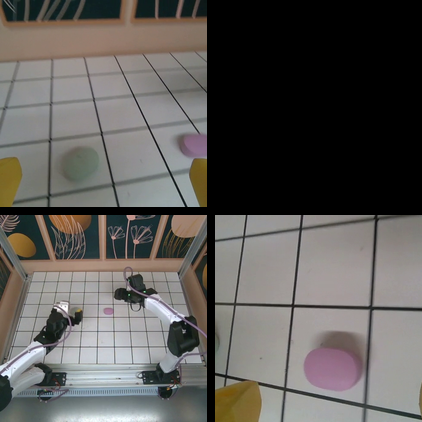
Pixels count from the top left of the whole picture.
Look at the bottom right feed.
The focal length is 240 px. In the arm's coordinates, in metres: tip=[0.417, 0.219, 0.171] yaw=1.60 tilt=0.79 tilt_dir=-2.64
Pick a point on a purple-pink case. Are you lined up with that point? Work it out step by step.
Purple-pink case: pixel (333, 367)
Going straight down, the gripper lands at: (408, 370)
Error right in the picture ~ -0.067 m
Error up in the picture ~ 0.004 m
Picture right, in the arm's axes = (cos(yaw), sin(yaw)) = (cos(1.60), sin(1.60)) = (-0.029, 1.000)
Picture up, in the arm's axes = (-sin(yaw), cos(yaw)) = (-1.000, -0.029)
Move = error right * picture right + error up * picture up = -0.067 * (-0.029, 1.000) + 0.004 * (-1.000, -0.029) = (-0.002, -0.067) m
Goal = tip + move = (0.417, 0.219) + (-0.002, -0.067) = (0.415, 0.152) m
Length of the move = sqrt((-0.002)**2 + (-0.067)**2) = 0.067 m
Lined up (within 0.02 m)? 0.067 >= 0.02, so no
